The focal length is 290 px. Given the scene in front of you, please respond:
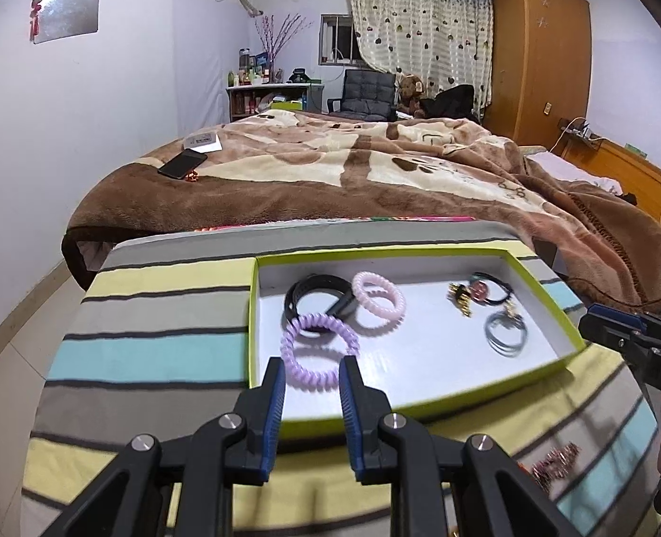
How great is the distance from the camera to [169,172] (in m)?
0.64

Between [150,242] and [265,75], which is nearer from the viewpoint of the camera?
[150,242]

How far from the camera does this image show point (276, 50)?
2.12 m

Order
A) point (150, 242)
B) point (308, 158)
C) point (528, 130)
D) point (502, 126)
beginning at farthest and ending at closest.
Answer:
point (502, 126), point (528, 130), point (308, 158), point (150, 242)

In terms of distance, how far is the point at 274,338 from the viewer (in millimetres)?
214

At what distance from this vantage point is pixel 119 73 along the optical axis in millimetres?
966

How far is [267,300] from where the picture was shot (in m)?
0.25

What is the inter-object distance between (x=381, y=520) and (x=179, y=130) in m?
2.14

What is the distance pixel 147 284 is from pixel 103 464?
0.18 meters

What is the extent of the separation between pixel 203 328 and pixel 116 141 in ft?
5.09

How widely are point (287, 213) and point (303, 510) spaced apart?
46.8 cm

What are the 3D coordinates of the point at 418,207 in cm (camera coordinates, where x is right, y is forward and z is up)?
(19.4, 61.2, 13.6)

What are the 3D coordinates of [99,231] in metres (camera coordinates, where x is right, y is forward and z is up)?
(-0.534, 0.521, 0.098)

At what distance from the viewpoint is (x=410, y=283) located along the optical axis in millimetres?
281

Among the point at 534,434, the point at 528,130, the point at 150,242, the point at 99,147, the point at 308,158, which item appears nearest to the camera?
the point at 534,434

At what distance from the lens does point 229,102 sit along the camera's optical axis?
2.15 metres

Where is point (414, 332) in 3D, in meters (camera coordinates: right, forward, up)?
(0.070, 0.230, -0.052)

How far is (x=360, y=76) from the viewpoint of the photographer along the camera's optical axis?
82.62 inches

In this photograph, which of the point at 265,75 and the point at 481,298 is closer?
the point at 481,298

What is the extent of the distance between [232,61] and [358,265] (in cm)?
262.0

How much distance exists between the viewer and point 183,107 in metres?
1.60

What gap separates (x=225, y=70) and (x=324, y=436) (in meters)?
2.64

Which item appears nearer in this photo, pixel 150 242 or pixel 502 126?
pixel 150 242
